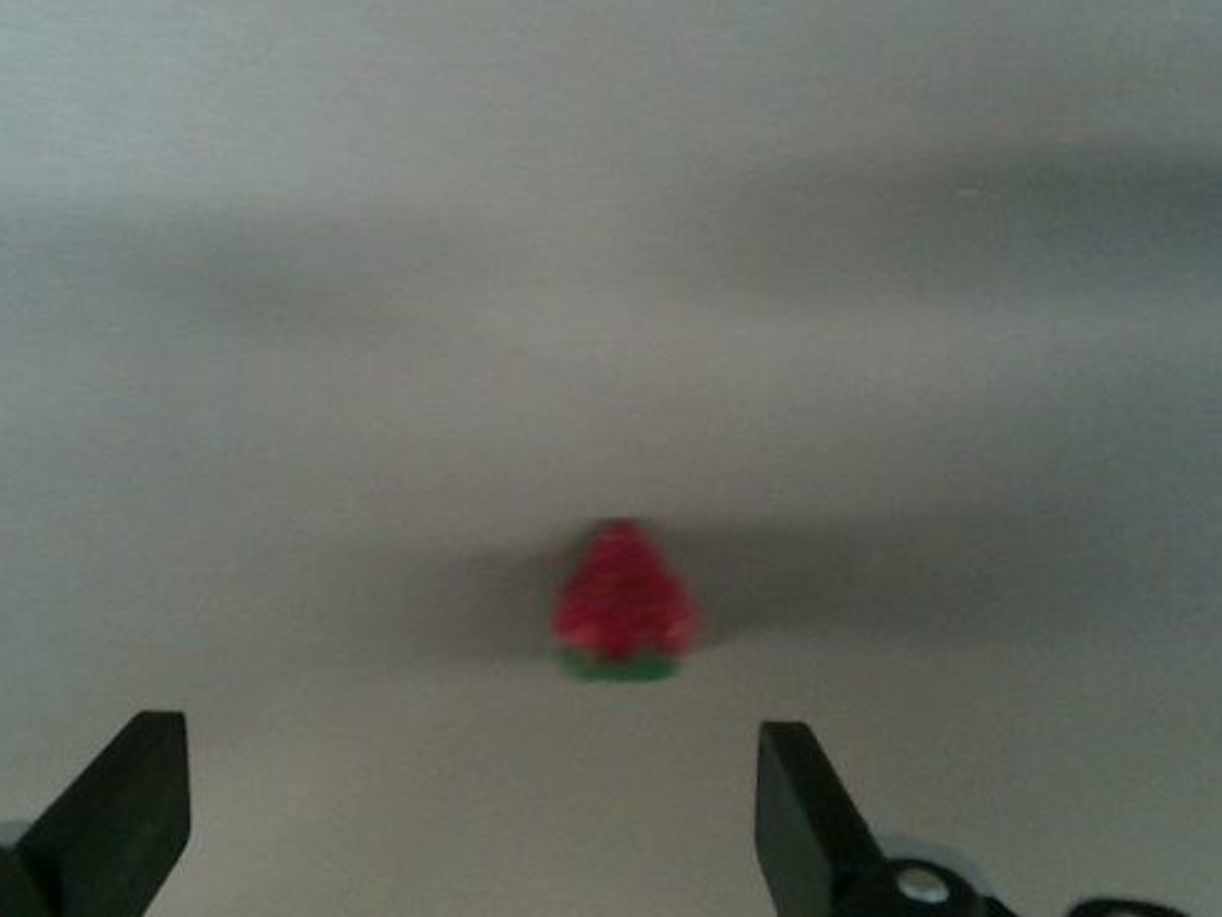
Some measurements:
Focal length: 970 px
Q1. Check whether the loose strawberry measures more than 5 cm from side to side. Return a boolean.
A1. false

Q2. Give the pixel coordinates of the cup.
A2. I'd need a view that shows the cup, and this one doesn't.

